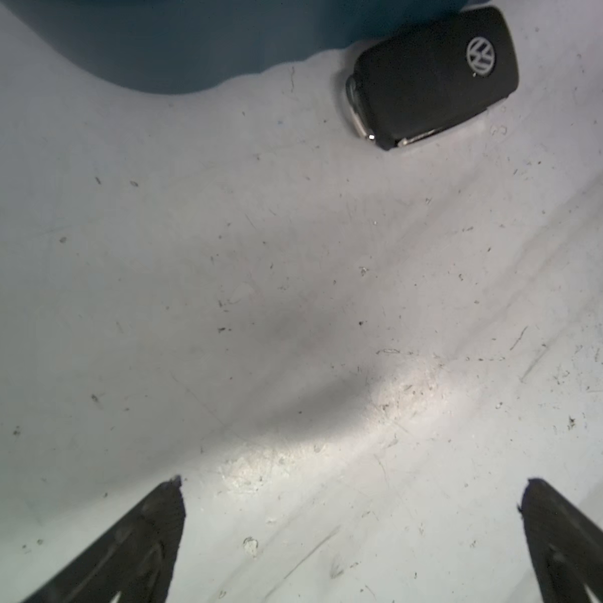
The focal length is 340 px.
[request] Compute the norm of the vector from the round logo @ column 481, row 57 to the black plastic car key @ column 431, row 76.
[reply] 2.2 cm
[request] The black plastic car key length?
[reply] 6.4 cm
